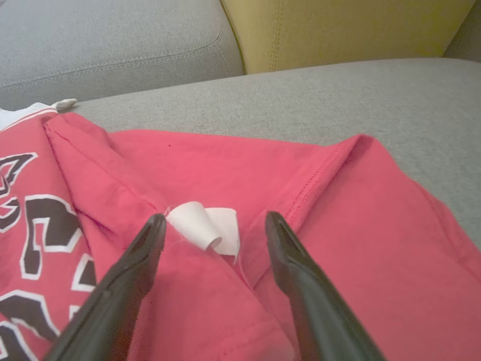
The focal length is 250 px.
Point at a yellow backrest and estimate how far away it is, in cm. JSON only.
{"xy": [294, 33], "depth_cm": 32.8}
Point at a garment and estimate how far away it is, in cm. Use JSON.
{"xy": [24, 203], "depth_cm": 12.5}
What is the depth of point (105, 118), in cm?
22.9
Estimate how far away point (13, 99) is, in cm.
39.0
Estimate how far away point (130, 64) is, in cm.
37.9
